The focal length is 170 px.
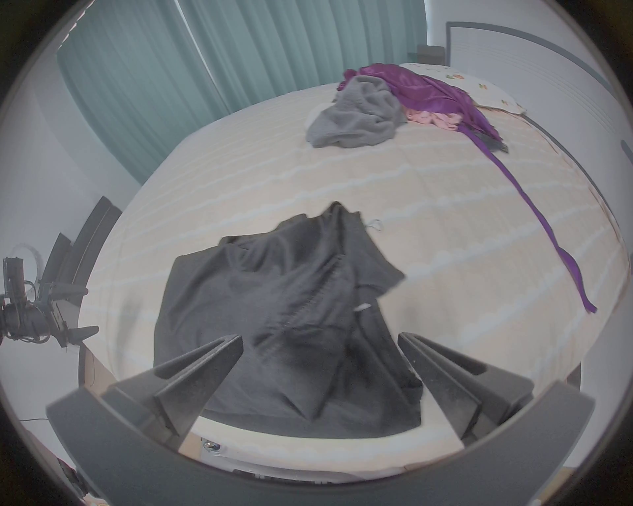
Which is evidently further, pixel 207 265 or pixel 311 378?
pixel 207 265

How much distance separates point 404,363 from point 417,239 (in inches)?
5.05

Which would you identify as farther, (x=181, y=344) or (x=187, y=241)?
(x=187, y=241)

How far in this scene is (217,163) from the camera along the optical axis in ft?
1.356

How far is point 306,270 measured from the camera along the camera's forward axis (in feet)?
0.551

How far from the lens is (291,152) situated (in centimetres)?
32.9

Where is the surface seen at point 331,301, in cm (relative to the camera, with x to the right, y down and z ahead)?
(1.4, 4.3, 15.1)

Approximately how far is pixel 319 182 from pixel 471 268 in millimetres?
235

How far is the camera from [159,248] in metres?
0.285

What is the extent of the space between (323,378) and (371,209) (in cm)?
19.2

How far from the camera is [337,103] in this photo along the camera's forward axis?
264mm

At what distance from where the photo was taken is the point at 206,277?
190 millimetres

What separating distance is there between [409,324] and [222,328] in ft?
0.614

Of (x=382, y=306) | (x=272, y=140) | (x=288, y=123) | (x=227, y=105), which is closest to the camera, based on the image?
(x=382, y=306)

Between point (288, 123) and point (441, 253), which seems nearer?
point (441, 253)

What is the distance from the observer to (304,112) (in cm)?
48.5

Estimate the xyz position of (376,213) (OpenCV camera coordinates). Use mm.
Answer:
(76, -50, 204)

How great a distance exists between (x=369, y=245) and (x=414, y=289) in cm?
6.3

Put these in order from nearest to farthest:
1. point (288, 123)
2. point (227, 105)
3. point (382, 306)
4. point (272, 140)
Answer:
point (382, 306) < point (272, 140) < point (288, 123) < point (227, 105)

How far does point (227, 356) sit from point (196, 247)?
24.6cm

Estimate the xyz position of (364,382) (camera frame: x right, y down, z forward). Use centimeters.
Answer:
(3.9, 10.2, 11.3)

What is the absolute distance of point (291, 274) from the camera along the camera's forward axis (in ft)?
0.548

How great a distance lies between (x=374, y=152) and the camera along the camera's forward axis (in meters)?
0.272
